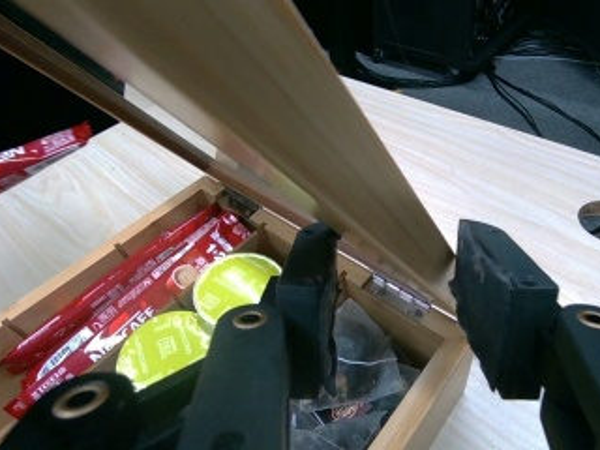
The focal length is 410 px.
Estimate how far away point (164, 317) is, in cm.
22.2
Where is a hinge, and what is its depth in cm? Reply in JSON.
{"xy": [402, 297], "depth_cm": 21.8}
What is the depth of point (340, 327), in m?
0.207
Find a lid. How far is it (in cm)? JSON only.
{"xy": [225, 60], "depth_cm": 4.4}
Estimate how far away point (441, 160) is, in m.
0.416
